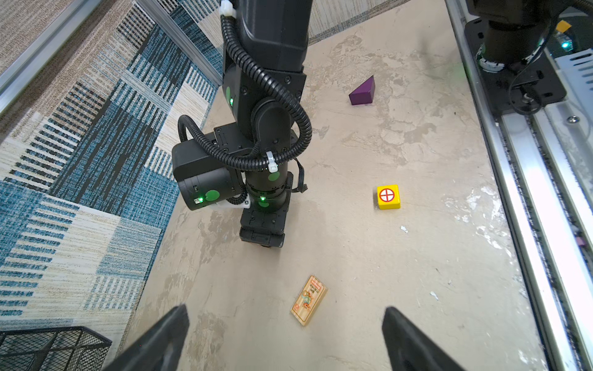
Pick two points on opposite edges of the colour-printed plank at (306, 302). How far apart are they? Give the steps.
Physical span ≈ 6.1 cm
Opposite edges: (297, 318), (319, 281)
Span in the image = √((319 − 297)² + (318 − 281)²) = 43 px
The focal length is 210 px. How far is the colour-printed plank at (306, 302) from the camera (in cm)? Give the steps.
Depth = focal length × physical span / span in the image = 210 × 6.1 / 43 = 29.8 cm
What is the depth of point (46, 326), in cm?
41.8
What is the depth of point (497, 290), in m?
0.231
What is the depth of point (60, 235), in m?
0.449
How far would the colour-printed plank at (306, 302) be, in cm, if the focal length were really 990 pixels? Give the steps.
Depth = focal length × physical span / span in the image = 990 × 6.1 / 43 = 140.4 cm
